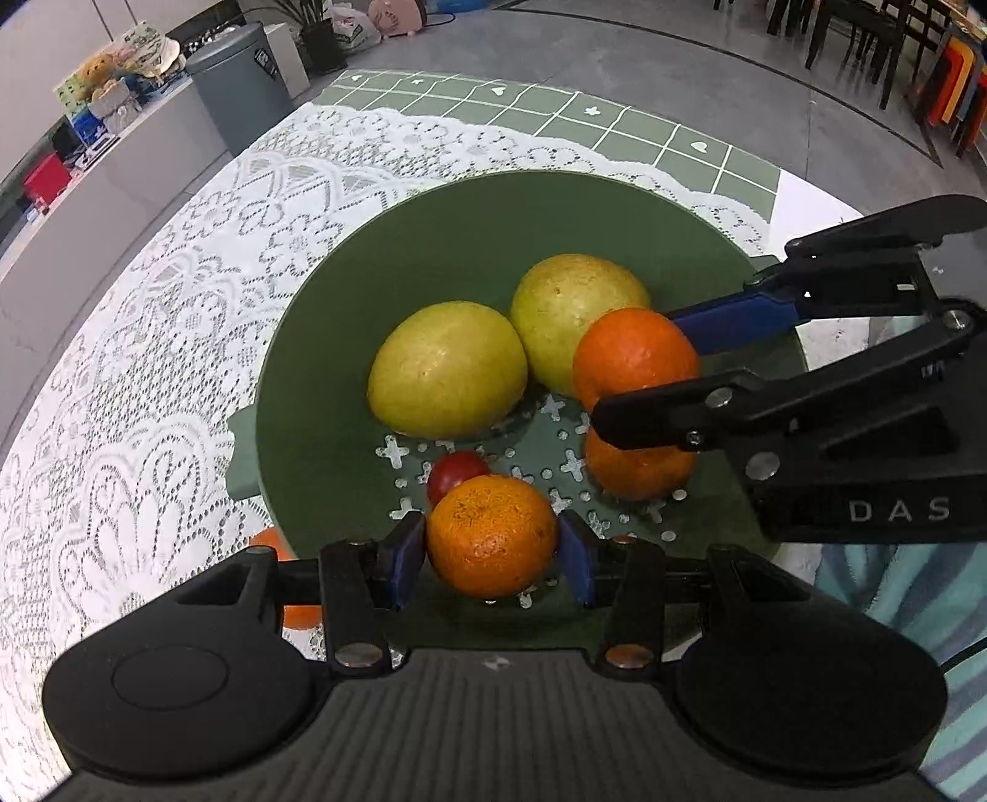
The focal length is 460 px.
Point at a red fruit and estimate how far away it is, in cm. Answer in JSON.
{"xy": [457, 466], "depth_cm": 19.0}
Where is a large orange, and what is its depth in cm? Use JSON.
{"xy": [639, 474], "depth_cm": 17.1}
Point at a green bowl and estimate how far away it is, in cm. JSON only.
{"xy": [334, 474], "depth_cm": 17.1}
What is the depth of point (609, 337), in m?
0.140
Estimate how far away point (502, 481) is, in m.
0.153
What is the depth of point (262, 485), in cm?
13.2
